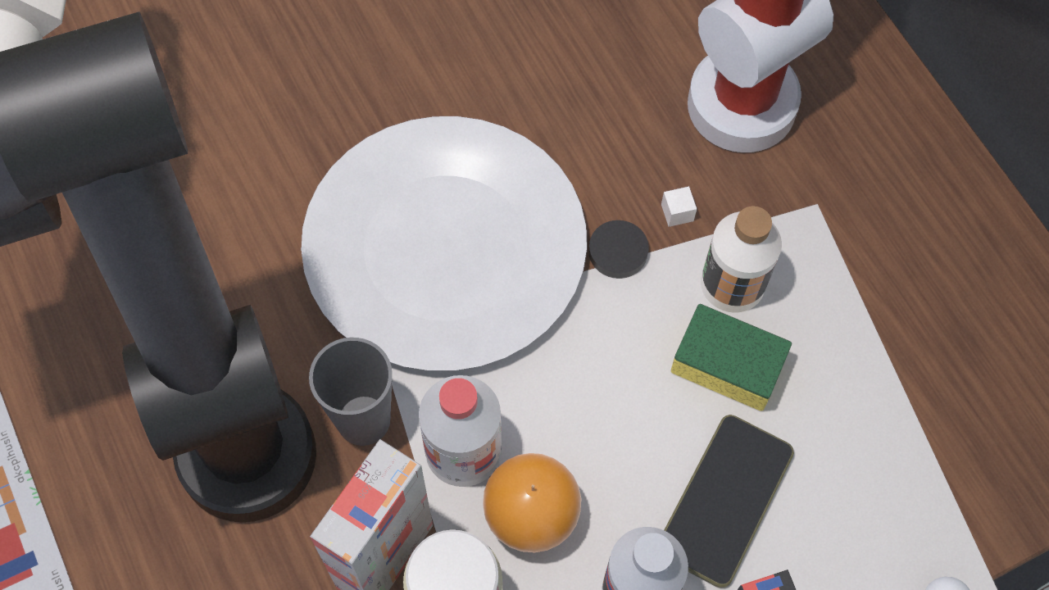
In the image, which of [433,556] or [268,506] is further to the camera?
[268,506]

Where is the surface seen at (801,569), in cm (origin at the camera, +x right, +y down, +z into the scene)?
(23.5, 23.3, 116.0)

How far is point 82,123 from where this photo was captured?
31.02 inches

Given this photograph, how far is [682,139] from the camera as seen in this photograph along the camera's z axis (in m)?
1.336

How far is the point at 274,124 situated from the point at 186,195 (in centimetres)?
11.2

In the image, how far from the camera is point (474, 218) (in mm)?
1292

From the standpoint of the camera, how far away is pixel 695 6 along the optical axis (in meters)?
1.402

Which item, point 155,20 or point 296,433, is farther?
point 155,20

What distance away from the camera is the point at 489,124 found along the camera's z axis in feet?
4.314

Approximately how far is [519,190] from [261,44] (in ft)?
1.022

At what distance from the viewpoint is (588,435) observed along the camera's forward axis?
120.8 centimetres

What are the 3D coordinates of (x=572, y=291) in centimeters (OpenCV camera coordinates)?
(4.4, -0.3, 124.2)

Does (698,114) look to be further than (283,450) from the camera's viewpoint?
Yes

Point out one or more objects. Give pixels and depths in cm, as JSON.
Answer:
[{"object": "bottle", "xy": [741, 260], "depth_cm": 117.6}, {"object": "plate", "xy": [444, 242], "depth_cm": 128.1}]

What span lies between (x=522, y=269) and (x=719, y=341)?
19.6 centimetres

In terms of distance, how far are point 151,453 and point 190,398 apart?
238mm

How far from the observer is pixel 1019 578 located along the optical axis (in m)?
1.764

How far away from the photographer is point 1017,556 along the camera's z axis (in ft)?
3.829
